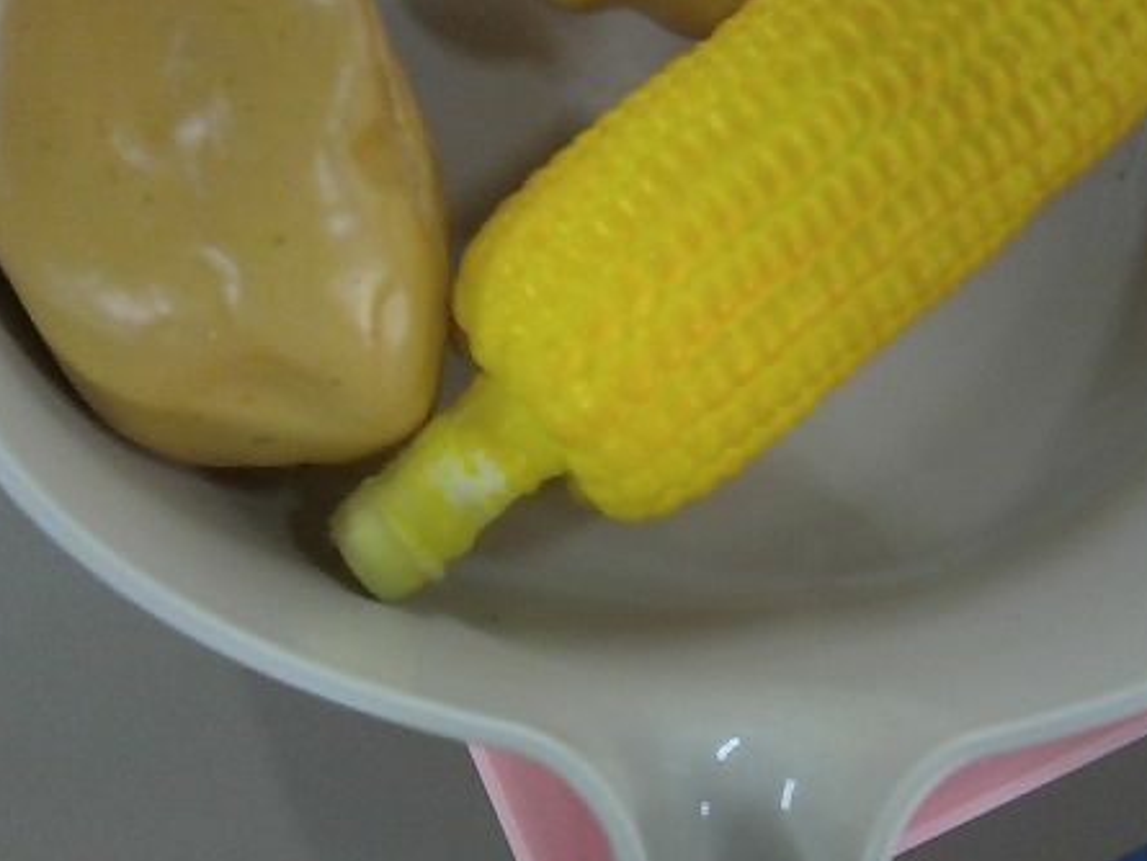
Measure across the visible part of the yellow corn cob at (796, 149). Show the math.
True size ≈ 4.7 cm
Endpoints: (707, 42), (928, 308)
Apparent size = √((928 − 707)² + (308 − 42)²) = 346 px
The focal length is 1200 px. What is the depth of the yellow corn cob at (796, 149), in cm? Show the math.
Distance from the camera = focal length × true size / apparent size = 1200 × 4.7 / 346 = 16.3 cm
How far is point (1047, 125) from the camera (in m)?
0.162
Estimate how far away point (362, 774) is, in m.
0.427
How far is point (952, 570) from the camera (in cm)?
18.8
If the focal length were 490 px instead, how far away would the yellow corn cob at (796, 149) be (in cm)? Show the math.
Distance from the camera = focal length × true size / apparent size = 490 × 4.7 / 346 = 6.7 cm
